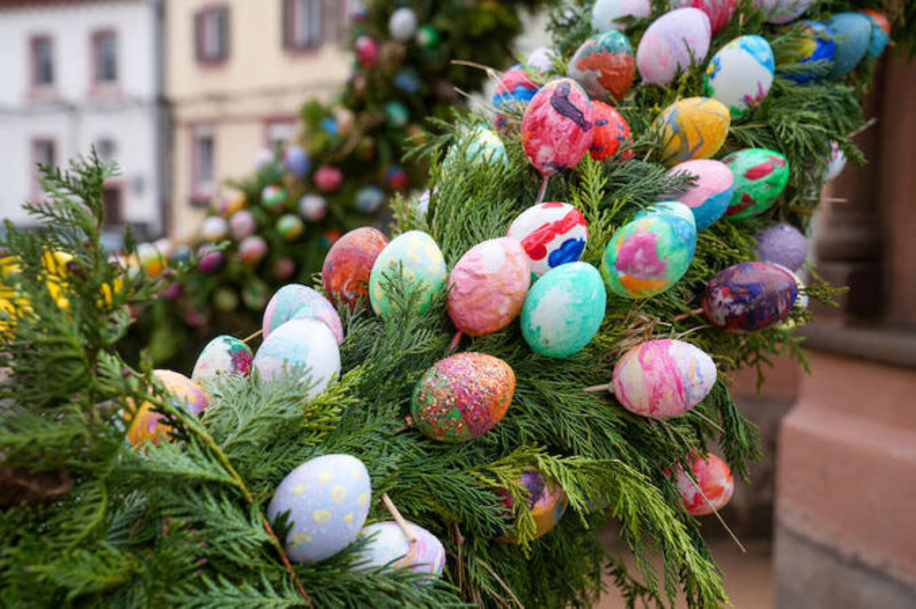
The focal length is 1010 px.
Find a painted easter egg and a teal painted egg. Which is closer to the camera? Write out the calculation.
Painted easter egg: at (323, 506), depth ≈ 47.8 cm
Teal painted egg: at (564, 310), depth ≈ 56.5 cm
Depths: 47.8 < 56.5
Closer: painted easter egg
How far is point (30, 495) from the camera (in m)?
0.456
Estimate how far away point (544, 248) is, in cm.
60.0
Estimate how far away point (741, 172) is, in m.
0.678
